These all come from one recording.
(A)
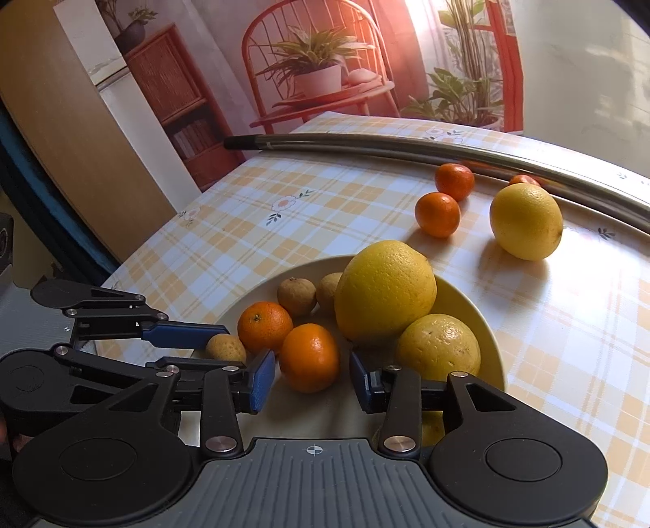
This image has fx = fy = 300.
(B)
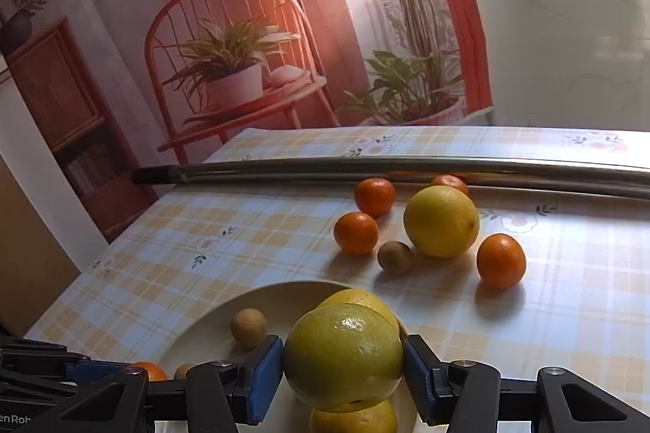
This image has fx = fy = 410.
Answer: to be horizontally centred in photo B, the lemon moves left.
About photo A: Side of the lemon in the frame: right.
